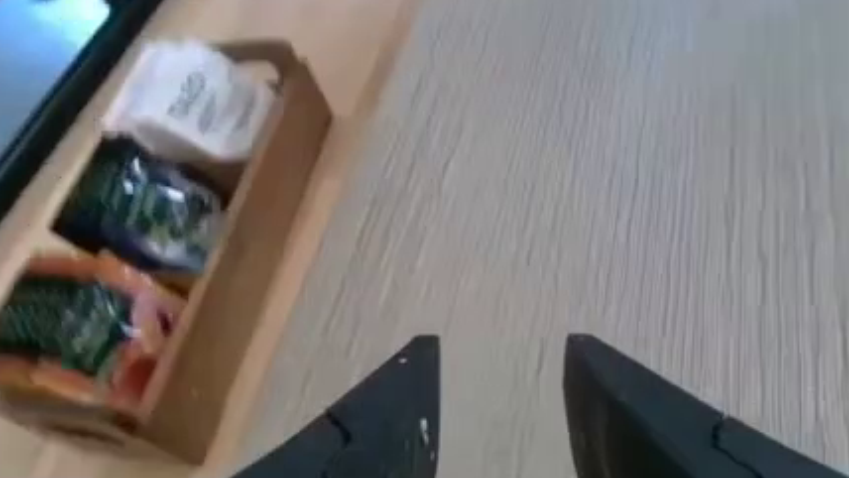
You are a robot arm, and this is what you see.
The distance from the camera to the tea sachets is 33.1 centimetres.
